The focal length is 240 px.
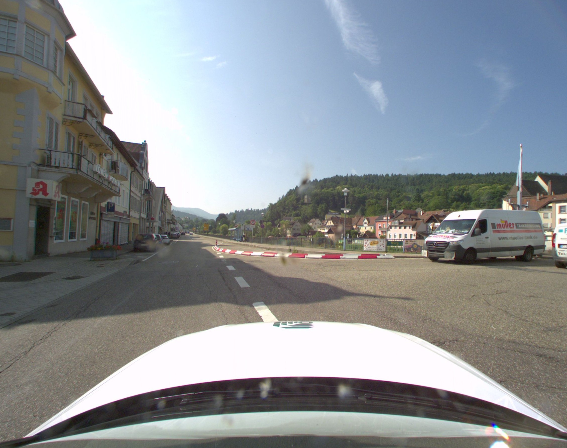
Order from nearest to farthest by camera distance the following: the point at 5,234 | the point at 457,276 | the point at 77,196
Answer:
the point at 457,276 → the point at 5,234 → the point at 77,196

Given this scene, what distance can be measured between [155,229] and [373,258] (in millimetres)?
61626

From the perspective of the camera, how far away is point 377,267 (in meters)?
9.53

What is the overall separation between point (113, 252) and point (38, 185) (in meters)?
3.86

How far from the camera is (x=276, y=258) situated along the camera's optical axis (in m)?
13.5

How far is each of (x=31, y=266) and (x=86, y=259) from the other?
86.8 inches

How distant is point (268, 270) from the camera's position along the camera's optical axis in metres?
8.92

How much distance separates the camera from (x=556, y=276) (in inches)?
294

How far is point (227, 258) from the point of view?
14226mm

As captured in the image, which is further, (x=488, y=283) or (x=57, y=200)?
(x=57, y=200)

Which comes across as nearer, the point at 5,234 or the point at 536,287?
the point at 536,287

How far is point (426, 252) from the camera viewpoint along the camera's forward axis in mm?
11908

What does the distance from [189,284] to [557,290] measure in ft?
31.0

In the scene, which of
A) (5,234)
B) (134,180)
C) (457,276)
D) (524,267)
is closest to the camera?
(457,276)

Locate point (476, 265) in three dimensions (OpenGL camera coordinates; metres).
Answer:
(8.17, -1.72, -10.05)

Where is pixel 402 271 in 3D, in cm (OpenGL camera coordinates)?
(422, -167, -849)

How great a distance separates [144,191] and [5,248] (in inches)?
1208

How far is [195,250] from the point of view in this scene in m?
22.5

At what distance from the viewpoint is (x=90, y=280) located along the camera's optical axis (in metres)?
7.73

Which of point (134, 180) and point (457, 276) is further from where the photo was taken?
point (134, 180)

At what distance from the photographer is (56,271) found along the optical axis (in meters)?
8.96

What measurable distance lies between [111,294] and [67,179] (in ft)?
34.6

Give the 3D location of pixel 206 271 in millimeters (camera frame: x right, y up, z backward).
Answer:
(-2813, -1720, -8920)
